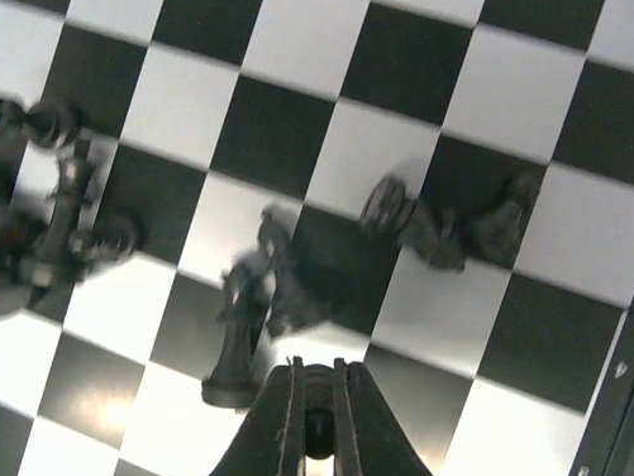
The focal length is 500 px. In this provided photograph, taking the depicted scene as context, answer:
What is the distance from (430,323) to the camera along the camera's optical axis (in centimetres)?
14.5

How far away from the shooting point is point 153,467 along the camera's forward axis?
0.158 meters

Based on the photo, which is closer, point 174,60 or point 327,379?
point 327,379

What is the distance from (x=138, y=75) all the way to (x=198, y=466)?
124 mm

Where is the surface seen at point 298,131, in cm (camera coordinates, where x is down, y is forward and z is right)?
(-3.2, 14.8, -0.6)

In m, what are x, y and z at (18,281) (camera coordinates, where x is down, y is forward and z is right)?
(0.013, 0.148, -0.091)

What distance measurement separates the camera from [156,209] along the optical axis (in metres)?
0.154

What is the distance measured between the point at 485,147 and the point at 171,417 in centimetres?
12.5

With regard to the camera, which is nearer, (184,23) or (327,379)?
(327,379)

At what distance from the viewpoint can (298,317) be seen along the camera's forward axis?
0.132 metres

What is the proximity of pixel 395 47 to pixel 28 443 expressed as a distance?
17.3 cm

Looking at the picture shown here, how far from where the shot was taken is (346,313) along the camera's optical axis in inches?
5.82

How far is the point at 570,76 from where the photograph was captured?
0.138 m

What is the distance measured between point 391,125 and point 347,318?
0.190 ft

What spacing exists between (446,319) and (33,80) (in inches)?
5.98

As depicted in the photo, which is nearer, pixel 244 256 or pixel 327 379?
pixel 327 379

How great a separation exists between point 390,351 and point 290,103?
7.9 centimetres

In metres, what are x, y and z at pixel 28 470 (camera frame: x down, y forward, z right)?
(0.077, 0.163, -0.096)

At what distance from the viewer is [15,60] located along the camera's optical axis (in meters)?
0.159

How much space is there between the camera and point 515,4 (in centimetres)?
13.9

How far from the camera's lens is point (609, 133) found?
137 mm

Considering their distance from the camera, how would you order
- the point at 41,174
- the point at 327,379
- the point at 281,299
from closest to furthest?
the point at 327,379 < the point at 281,299 < the point at 41,174

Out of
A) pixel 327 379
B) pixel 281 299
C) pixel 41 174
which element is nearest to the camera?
pixel 327 379
